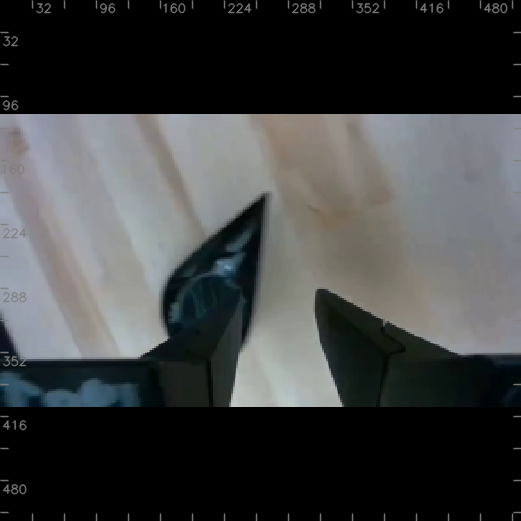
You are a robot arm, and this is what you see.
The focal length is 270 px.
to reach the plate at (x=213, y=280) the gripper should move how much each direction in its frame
3.1 cm to the left; 0.3 cm up; 1.5 cm forward
